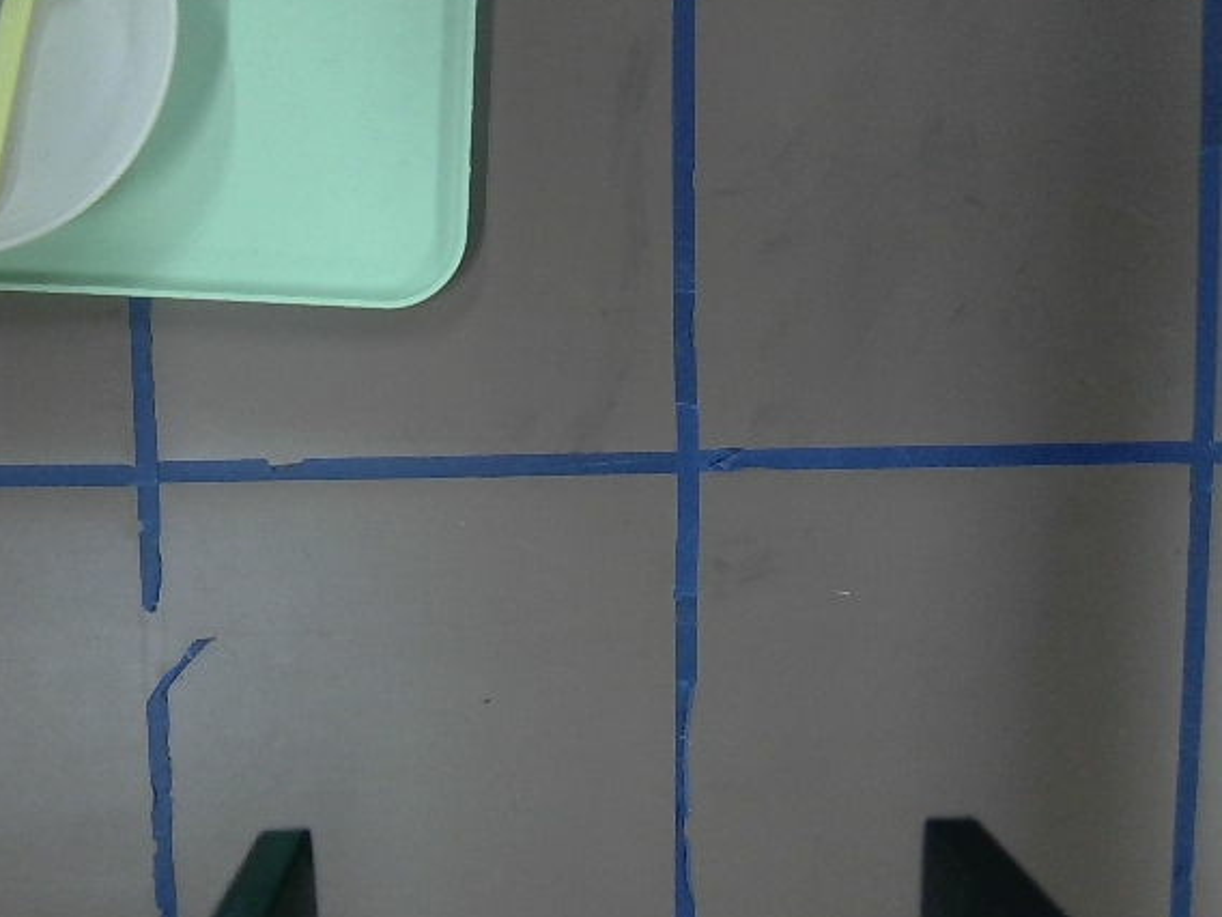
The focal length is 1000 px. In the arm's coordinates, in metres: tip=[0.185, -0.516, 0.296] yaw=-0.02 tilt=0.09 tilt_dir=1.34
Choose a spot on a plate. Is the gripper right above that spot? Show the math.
Plate: pixel (100, 54)
Going straight down, the gripper lands at: (559, 603)
Error right in the image ≈ -0.195 m
Error up in the image ≈ 0.244 m
Image right, in the arm's axes = (cos(yaw), sin(yaw)) = (cos(-0.02), sin(-0.02)) = (1.000, -0.020)
Image up, in the arm's axes = (-sin(yaw), cos(yaw)) = (0.020, 1.000)
Move = error right * image right + error up * image up = -0.195 * (1.000, -0.020) + 0.244 * (0.020, 1.000) = (-0.190, 0.248) m
Goal = tip + move = (0.185, -0.516) + (-0.190, 0.248) = (-0.005, -0.268) m
Length of the move = sqrt((-0.190)^2 + 0.248^2) = 0.312 m
Lined up (within 0.02 m)? 0.312 >= 0.02, so no
